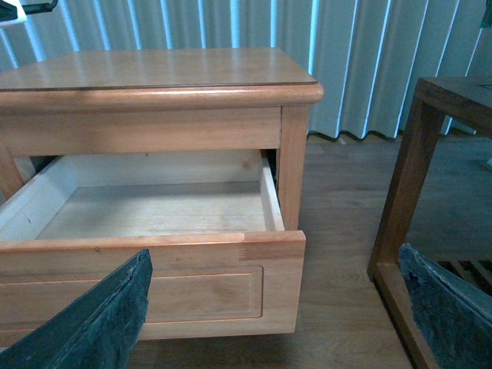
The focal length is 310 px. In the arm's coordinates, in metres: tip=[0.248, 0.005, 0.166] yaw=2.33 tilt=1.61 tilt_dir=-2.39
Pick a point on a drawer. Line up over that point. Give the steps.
Drawer: at (154, 208)
Going straight down, the gripper lands: below the picture
Gap right in the picture ≈ -0.162 m
Gap up in the picture ≈ 0.344 m
Picture right, in the arm's axes = (cos(yaw), sin(yaw)) = (cos(2.33), sin(2.33)) = (-0.688, 0.725)
Picture up, in the arm's axes = (-sin(yaw), cos(yaw)) = (-0.725, -0.688)
Move = gap right · picture right + gap up · picture up = -0.162 · (-0.688, 0.725) + 0.344 · (-0.725, -0.688) = (-0.138, -0.354) m
New position = tip + move = (0.248, 0.005) + (-0.138, -0.354) = (0.110, -0.349) m
Length of the move = √((-0.138)² + (-0.354)²) = 0.380 m
Lined up to begin with (within 0.02 m)? 0.380 ≥ 0.02, so no
